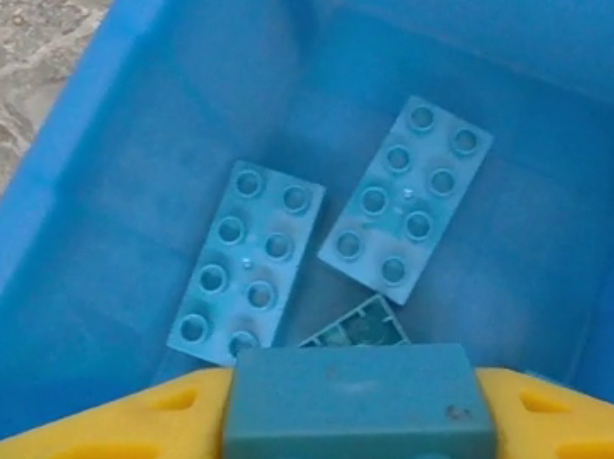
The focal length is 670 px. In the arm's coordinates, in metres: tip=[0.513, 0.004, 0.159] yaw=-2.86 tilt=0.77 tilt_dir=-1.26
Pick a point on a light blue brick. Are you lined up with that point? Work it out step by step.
Light blue brick: at (359, 430)
Where the gripper would land if it went straight down: (356, 408)
Gap right in the image: about 0.002 m
Gap up in the image: about -0.002 m
Image right, in the arm's axes = (cos(yaw), sin(yaw)) = (cos(-2.86), sin(-2.86)) = (-0.961, -0.278)
Image up, in the arm's axes = (-sin(yaw), cos(yaw)) = (0.278, -0.961)
Move = gap right * image right + gap up * image up = 0.002 * (-0.961, -0.278) + (-0.002) * (0.278, -0.961) = (-0.002, 0.001) m
New position = tip + move = (0.513, 0.004) + (-0.002, 0.001) = (0.511, 0.005) m
Distance to move = sqrt((-0.002)^2 + 0.001^2) = 0.002 m
Lined up (within 0.02 m)? 0.002 < 0.02, so yes
